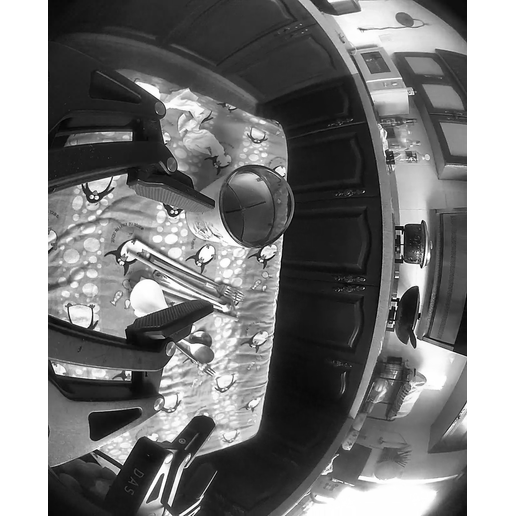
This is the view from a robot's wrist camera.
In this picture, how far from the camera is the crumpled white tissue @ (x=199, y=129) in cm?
28.7 cm.
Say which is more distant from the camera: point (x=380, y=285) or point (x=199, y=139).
Point (x=380, y=285).
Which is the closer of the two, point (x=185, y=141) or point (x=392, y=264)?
Point (x=185, y=141).
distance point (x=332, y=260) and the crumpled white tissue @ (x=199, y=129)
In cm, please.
79.4 cm.
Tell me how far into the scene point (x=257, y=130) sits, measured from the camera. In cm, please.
40.0 cm.
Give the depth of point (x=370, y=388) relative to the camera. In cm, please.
95.2 cm.
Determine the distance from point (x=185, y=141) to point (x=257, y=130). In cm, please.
19.4 cm.
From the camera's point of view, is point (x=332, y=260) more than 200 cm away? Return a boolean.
False
